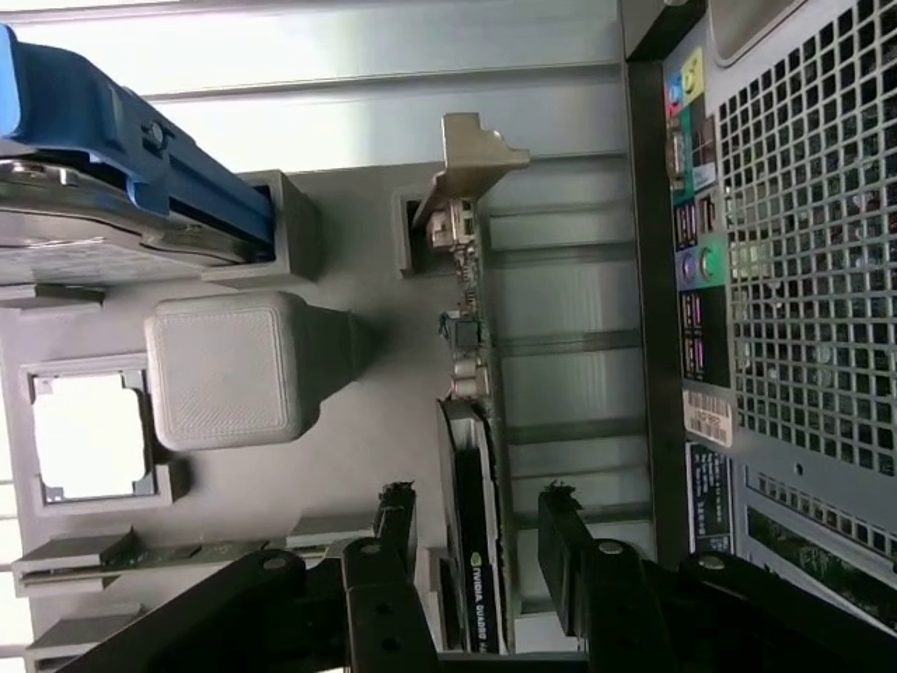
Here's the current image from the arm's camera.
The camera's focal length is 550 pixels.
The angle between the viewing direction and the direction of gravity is 2 degrees.
